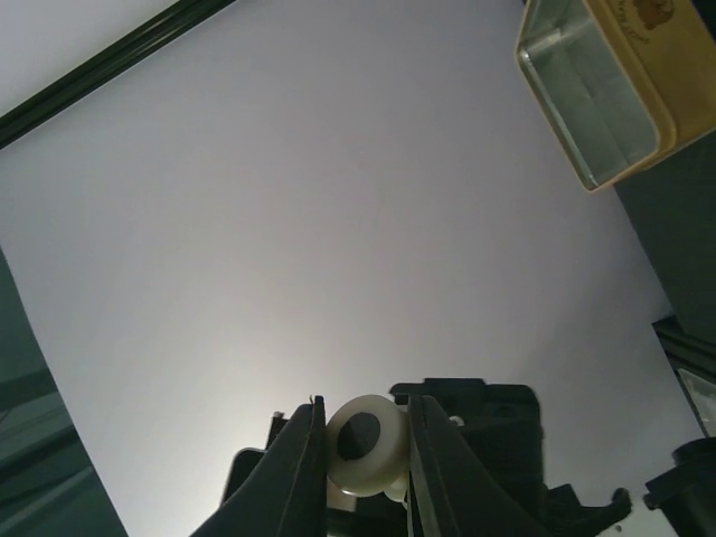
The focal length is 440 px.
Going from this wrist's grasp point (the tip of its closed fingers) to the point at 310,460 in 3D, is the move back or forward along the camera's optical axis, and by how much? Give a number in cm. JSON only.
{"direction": "back", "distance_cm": 3.1}

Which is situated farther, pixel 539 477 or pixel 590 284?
pixel 590 284

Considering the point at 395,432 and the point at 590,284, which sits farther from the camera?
the point at 590,284

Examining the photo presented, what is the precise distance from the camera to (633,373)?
0.621 m

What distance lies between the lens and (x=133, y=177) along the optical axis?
73.8cm

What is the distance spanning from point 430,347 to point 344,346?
0.133m

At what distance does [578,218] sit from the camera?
2.029ft

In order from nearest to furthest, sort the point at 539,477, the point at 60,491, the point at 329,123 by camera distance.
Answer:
1. the point at 539,477
2. the point at 329,123
3. the point at 60,491

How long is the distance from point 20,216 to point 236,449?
56.7 centimetres

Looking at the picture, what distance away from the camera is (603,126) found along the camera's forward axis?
472 mm

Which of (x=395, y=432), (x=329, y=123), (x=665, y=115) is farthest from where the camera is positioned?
(x=329, y=123)

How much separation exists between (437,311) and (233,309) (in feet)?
1.076

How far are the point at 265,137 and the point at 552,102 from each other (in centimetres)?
42.0

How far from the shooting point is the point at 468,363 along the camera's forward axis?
0.659 meters

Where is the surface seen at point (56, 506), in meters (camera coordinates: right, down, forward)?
(-0.867, 0.690, 1.264)

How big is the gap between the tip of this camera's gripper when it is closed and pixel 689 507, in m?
0.353

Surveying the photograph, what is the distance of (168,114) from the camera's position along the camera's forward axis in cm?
72.3

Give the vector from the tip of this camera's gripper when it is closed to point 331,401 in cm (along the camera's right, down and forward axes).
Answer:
(-3.7, 17.4, 59.7)

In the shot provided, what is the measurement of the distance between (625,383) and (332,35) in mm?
676

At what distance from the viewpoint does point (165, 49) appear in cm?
71.9

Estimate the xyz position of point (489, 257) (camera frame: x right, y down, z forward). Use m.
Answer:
(0.200, -0.018, 0.645)

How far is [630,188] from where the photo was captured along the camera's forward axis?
50.7cm

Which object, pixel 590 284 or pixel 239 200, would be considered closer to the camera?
pixel 590 284

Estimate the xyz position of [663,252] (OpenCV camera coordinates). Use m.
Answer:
(0.357, -0.020, 0.498)

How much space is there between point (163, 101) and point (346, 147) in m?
0.322

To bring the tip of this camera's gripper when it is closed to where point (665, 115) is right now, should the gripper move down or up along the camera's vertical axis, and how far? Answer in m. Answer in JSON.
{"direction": "up", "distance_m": 0.140}

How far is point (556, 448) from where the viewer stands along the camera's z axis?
0.639 meters
